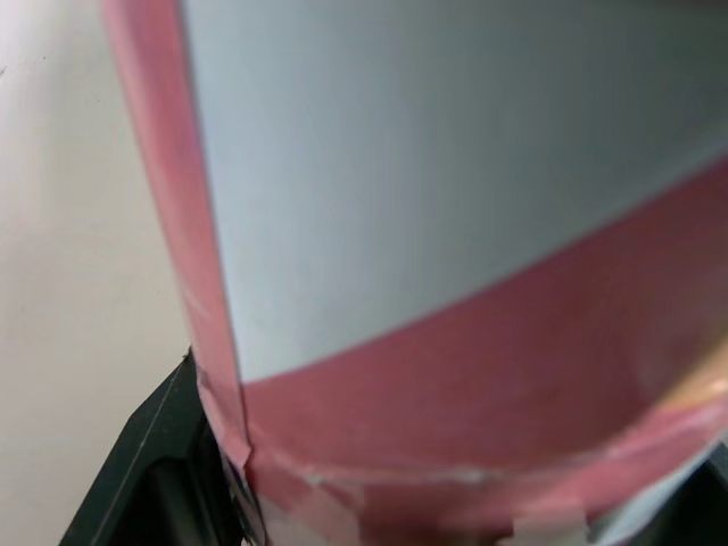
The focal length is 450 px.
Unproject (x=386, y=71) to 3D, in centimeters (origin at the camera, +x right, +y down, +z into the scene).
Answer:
(0.3, -2.8, 6.3)

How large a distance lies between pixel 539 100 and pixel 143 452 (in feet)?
0.248

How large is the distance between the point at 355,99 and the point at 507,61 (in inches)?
0.90

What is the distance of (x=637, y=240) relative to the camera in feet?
0.231

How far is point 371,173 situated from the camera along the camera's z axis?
2.53 inches

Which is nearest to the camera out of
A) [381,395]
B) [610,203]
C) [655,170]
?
[381,395]

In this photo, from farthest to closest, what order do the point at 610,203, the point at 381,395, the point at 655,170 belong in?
1. the point at 655,170
2. the point at 610,203
3. the point at 381,395

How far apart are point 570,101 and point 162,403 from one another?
0.077 metres

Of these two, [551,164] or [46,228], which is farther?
[46,228]

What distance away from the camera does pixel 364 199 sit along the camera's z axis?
0.065 meters

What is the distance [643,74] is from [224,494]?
9.8 cm

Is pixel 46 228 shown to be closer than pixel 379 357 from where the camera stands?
No

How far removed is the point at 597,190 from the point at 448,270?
0.040 meters

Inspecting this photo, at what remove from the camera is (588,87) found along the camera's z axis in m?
0.071

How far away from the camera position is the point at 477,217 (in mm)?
65

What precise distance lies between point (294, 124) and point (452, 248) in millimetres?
30

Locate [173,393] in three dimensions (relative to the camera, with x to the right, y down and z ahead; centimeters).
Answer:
(-2.9, 1.8, 6.7)

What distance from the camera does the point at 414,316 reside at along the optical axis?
0.062 metres

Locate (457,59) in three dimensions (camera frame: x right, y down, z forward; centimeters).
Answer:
(1.3, -3.0, 6.3)

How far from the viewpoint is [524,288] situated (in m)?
0.060

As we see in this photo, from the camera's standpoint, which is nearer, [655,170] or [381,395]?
[381,395]

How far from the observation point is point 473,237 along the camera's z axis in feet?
0.213

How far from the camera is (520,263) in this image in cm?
6.5
